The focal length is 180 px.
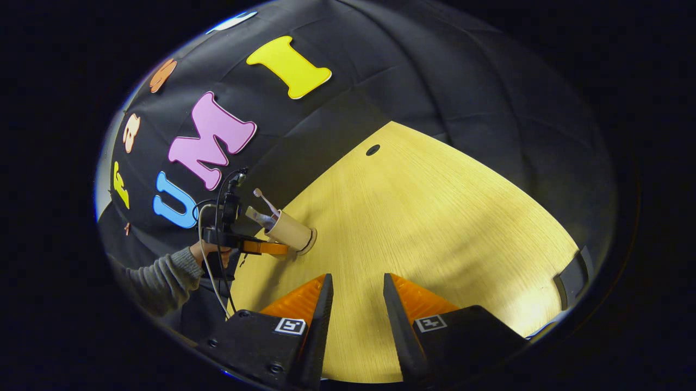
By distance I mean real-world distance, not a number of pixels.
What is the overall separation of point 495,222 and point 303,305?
8.70 inches

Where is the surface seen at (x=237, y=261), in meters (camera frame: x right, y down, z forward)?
(-0.756, 0.471, 0.941)

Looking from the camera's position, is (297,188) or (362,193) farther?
(297,188)

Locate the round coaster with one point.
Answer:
[311, 241]

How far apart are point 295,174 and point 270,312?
25.31 inches

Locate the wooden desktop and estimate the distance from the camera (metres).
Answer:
(435, 227), 0.218 metres

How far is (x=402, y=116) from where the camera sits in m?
0.548

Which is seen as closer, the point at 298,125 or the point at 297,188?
the point at 298,125

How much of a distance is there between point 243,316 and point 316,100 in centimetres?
62.4

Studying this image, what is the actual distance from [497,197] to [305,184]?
26.32 inches

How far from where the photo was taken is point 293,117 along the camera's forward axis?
51.0cm

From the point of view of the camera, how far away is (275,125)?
1.679 feet

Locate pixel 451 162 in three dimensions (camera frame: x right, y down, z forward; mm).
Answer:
(182, -78, 267)

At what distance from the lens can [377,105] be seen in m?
0.535

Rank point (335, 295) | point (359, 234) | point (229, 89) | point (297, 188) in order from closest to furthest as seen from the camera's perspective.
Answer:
1. point (335, 295)
2. point (359, 234)
3. point (229, 89)
4. point (297, 188)

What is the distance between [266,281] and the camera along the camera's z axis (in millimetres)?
456

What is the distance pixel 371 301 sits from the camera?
206 mm

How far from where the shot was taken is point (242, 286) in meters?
0.575

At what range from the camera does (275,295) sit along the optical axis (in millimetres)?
368

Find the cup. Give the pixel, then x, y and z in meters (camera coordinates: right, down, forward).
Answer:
[289, 230], at (-0.141, 0.080, 0.385)
